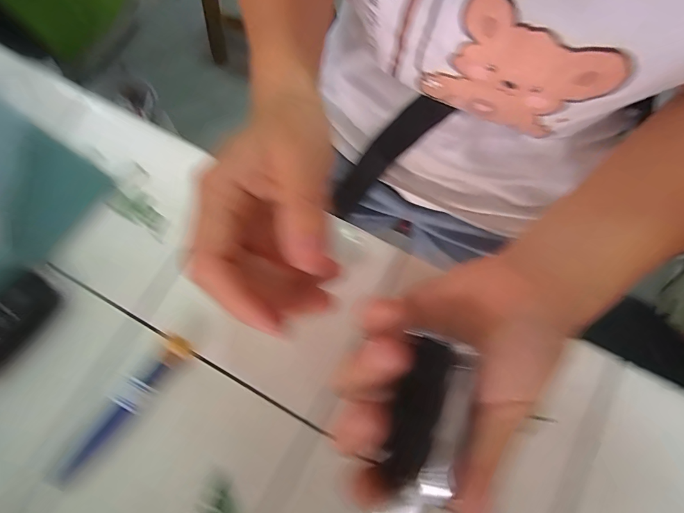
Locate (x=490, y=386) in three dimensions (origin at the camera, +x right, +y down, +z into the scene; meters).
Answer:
(0.058, 0.050, 0.142)

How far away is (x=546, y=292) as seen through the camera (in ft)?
0.536

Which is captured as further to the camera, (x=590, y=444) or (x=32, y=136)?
(x=32, y=136)

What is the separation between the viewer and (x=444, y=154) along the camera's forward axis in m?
0.318

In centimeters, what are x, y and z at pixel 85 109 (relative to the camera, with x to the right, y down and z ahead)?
(-17.2, -9.9, 24.6)

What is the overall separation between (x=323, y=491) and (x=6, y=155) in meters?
0.275

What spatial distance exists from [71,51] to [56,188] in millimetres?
1140

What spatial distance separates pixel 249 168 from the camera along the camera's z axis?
6.09 inches

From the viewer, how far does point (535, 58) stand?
19.1cm

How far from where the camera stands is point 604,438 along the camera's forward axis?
0.585 ft

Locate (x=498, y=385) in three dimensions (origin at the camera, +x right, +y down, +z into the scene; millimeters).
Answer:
(61, 50, 142)

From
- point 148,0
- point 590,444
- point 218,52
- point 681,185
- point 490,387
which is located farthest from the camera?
point 148,0

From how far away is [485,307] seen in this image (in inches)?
6.54

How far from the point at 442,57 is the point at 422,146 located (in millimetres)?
102

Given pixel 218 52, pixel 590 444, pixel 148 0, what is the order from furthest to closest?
pixel 148 0 > pixel 218 52 > pixel 590 444

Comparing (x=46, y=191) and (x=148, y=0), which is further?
(x=148, y=0)

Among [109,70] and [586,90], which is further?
[109,70]

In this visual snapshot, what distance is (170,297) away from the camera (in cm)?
20.9

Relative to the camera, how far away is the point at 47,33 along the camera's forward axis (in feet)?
3.018

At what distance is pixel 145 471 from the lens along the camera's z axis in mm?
181

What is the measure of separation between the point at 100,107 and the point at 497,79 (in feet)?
0.840

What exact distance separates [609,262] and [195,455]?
0.745ft

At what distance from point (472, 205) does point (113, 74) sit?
4.019 ft
